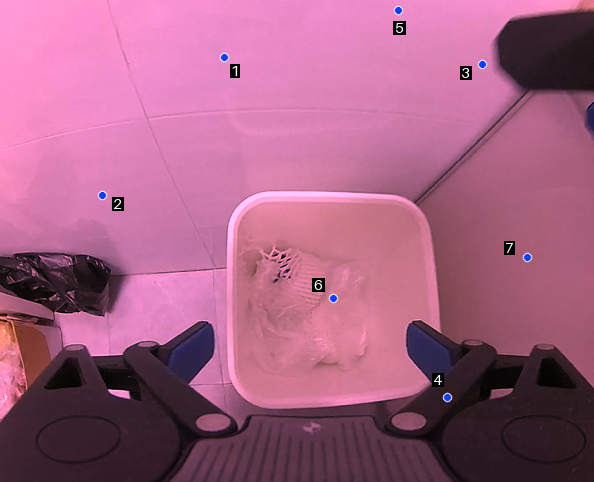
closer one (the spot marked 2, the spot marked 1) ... spot marked 1
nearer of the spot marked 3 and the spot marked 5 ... spot marked 5
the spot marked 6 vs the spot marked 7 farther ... spot marked 6
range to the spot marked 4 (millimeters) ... 63
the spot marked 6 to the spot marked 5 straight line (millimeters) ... 386
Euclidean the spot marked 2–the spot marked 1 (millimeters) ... 241
